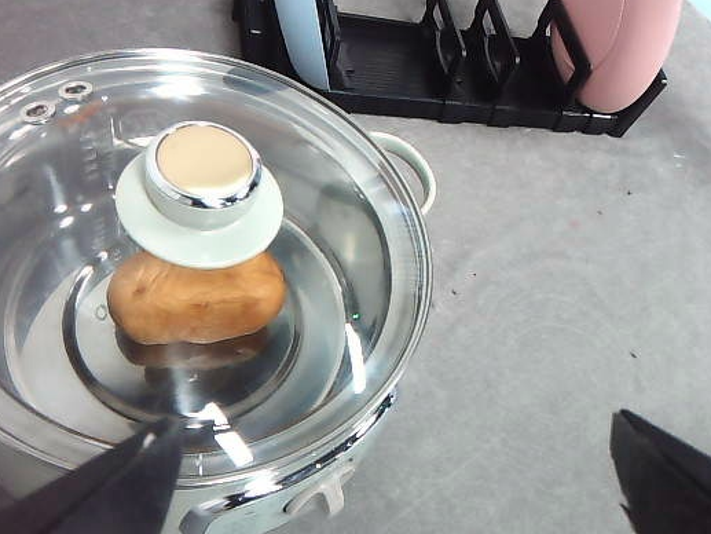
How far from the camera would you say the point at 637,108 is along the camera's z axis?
62.8 cm

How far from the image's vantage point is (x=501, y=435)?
453mm

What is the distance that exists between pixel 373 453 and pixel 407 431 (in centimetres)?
3.0

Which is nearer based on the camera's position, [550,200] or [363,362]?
[363,362]

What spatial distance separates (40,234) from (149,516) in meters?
0.296

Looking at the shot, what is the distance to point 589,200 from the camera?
2.002 feet

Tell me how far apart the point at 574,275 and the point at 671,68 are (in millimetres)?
403

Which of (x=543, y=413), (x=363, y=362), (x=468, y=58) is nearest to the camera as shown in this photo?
(x=363, y=362)

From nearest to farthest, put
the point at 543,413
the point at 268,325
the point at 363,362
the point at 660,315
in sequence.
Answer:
the point at 363,362, the point at 268,325, the point at 543,413, the point at 660,315

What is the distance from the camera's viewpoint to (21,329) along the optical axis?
357 mm

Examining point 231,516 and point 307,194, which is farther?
point 307,194

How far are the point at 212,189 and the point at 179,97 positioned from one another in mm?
138

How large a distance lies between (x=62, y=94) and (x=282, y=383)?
20.1 cm

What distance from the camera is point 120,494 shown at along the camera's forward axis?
10.0 cm

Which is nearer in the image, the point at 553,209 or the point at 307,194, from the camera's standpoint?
the point at 307,194

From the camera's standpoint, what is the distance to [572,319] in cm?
52.6

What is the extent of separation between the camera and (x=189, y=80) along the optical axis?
0.376m

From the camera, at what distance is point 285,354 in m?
0.408

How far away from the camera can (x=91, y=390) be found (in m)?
0.359

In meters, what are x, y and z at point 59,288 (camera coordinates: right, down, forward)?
(-0.172, 0.013, 0.381)

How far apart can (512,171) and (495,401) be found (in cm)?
24.4

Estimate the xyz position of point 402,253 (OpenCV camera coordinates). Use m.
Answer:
(0.026, -0.007, 0.347)

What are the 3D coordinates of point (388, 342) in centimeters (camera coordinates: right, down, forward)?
(1.7, 3.9, 31.9)
